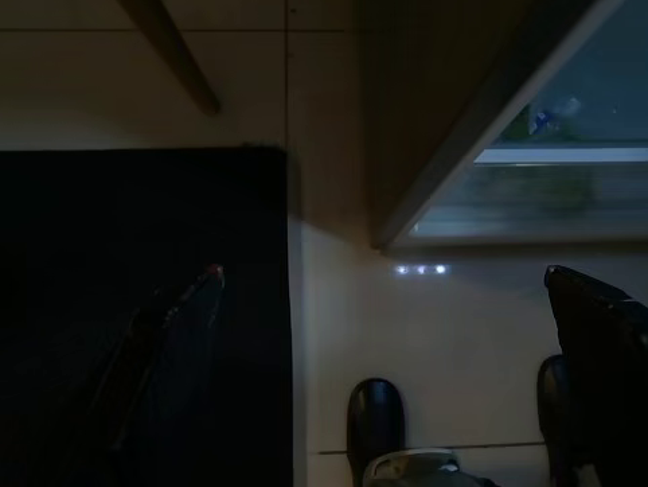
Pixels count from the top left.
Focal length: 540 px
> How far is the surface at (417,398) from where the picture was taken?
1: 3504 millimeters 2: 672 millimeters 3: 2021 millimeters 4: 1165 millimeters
2
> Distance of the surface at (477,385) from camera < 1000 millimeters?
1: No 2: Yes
2
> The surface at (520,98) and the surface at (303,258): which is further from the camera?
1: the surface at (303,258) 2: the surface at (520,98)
1
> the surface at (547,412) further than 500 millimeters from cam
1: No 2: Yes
2
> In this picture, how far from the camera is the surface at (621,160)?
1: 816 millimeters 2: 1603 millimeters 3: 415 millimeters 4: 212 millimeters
3
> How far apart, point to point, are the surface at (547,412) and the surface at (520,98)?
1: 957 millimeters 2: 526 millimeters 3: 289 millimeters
2
